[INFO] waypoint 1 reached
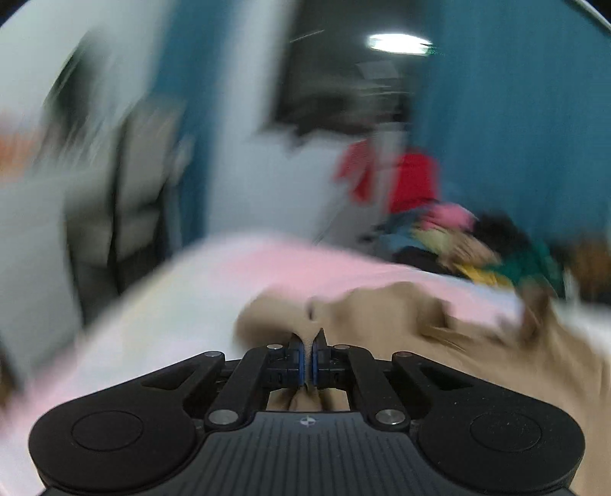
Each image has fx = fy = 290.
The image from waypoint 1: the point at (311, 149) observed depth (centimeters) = 135.0
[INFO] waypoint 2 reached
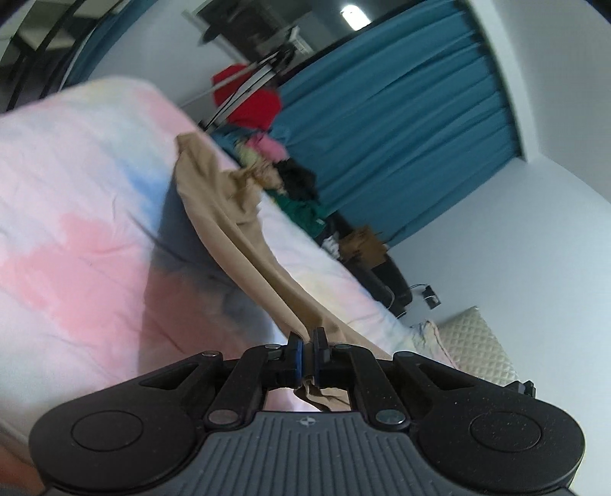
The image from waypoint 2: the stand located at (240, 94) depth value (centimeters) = 99.9
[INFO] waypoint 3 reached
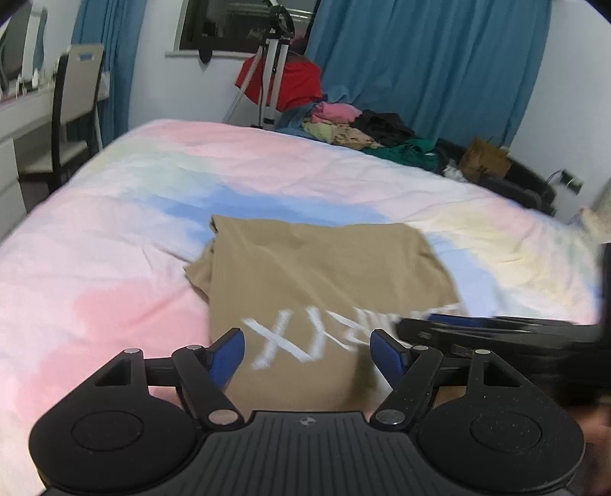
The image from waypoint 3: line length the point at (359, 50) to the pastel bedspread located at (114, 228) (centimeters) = 152.6
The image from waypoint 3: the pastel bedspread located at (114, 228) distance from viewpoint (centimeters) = 26.6
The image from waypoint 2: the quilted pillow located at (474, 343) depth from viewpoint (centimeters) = 148.4
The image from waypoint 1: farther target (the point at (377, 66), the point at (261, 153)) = point at (261, 153)
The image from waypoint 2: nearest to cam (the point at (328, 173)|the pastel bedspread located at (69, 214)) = pastel bedspread located at (69, 214)
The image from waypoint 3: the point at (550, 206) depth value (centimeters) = 116.5
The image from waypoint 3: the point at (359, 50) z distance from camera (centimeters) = 118.5
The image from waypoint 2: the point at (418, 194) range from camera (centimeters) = 206.0
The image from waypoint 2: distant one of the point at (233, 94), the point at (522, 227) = point at (522, 227)
